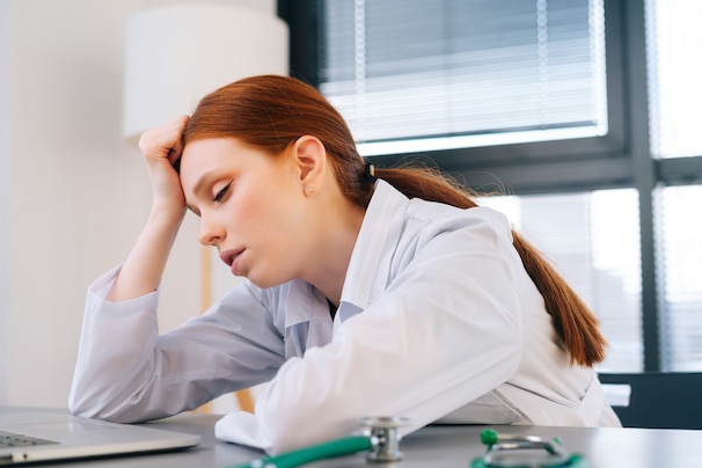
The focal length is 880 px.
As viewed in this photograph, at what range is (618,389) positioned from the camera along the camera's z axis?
2201 millimetres

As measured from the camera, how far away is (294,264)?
121cm

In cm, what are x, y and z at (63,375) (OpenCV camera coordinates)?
(-82, 40, 251)

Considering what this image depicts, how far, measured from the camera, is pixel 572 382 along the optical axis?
114 centimetres

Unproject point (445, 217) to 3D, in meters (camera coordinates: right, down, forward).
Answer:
(0.11, -0.02, 1.05)

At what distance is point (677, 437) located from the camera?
0.83 meters

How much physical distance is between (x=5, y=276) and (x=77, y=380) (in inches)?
48.0

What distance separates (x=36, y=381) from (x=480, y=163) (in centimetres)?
140

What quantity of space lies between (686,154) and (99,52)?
5.68 feet

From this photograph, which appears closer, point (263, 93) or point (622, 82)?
point (263, 93)

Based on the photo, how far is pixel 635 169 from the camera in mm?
2385

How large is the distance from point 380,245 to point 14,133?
1601mm

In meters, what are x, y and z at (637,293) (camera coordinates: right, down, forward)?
(0.78, 0.16, 2.39)

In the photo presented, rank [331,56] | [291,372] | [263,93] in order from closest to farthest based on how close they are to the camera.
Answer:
[291,372], [263,93], [331,56]

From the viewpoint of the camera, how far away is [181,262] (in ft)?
9.12

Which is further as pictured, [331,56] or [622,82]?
[331,56]

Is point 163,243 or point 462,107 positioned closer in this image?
point 163,243

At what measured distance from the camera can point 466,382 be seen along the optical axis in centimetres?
84

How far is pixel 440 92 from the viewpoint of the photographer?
8.79ft

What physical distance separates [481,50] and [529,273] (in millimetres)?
1563

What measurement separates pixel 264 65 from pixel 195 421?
1.35 metres

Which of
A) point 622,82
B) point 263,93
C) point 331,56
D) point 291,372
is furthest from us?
point 331,56

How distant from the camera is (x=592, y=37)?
8.18 feet
